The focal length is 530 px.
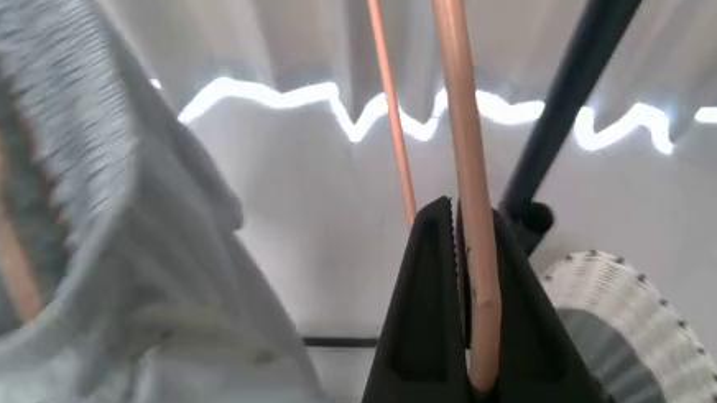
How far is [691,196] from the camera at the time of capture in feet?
4.044

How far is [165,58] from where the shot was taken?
1211 mm

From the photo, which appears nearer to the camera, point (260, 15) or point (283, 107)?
point (260, 15)

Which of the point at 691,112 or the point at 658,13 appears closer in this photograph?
the point at 658,13

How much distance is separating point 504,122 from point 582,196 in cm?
26.6

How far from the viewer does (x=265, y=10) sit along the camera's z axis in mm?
1112

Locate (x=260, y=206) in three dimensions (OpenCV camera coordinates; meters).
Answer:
(-0.214, 0.013, 1.222)

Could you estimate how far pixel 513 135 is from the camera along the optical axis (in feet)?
4.267

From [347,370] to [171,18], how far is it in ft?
2.623

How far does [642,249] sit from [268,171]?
0.881 m

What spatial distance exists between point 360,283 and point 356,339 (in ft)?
0.393

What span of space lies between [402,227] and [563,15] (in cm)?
56.3

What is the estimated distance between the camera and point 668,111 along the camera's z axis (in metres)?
1.302

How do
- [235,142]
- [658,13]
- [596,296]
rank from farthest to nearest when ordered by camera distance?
1. [235,142]
2. [658,13]
3. [596,296]

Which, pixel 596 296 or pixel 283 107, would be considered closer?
pixel 596 296

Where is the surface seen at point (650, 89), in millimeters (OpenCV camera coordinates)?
(715, -275, 1256)

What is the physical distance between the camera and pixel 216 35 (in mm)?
1206

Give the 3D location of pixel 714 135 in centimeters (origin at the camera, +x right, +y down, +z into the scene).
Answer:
(92.5, -17.3, 130.7)

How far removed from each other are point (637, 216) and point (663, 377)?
1.909 ft

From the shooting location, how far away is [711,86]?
4.038 ft

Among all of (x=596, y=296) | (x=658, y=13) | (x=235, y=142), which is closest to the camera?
(x=596, y=296)

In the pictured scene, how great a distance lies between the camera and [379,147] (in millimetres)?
1283

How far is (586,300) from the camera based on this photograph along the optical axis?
2.537 ft
